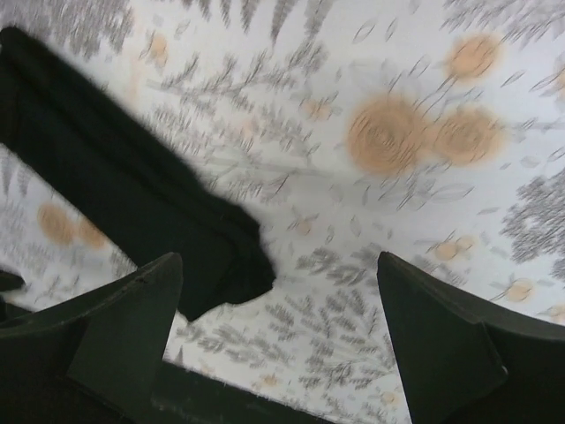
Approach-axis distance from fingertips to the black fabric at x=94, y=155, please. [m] 0.117 m in the pointing direction.
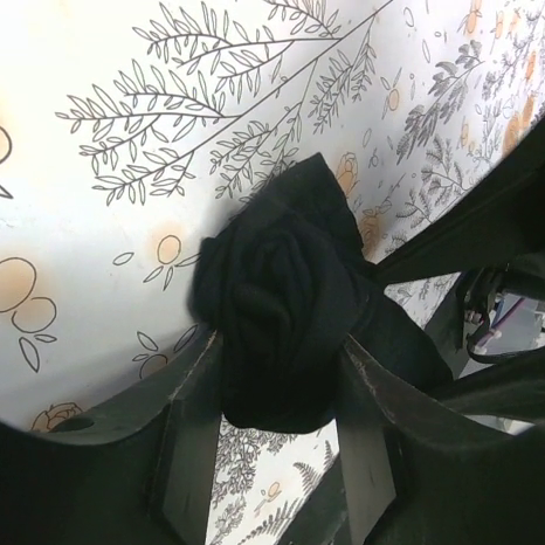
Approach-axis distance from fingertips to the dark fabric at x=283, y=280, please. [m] 0.006 m in the pointing direction.
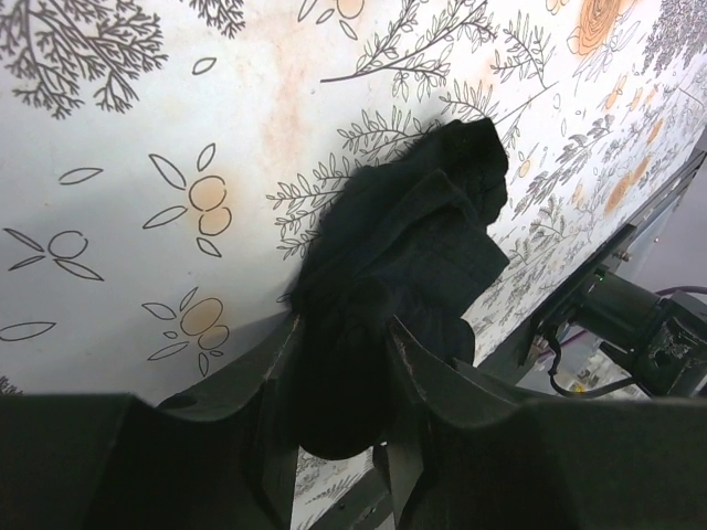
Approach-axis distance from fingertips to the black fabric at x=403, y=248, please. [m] 0.013 m in the pointing direction.
